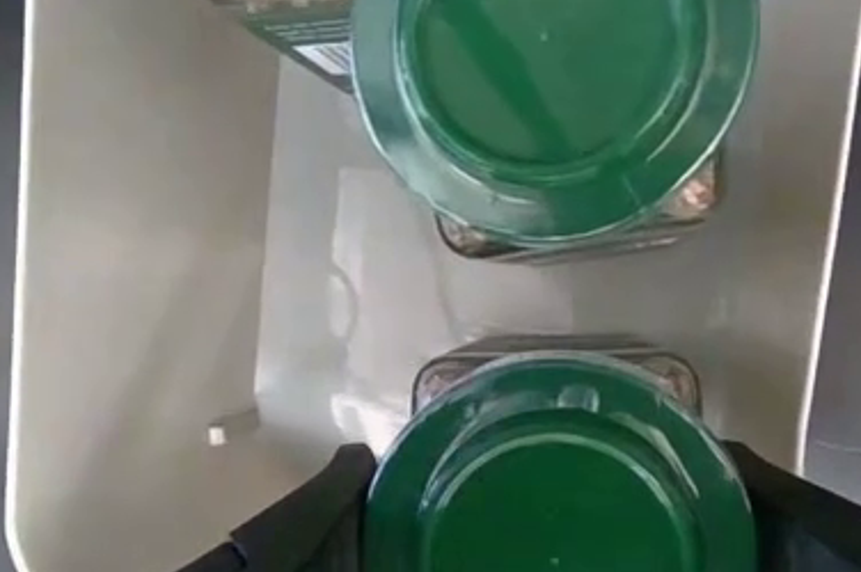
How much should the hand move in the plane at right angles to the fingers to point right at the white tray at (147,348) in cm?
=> 7.9 cm left, 0.3 cm up
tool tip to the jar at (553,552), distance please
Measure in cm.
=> 3.0 cm
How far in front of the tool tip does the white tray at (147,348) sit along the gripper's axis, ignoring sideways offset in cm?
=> 5.0 cm
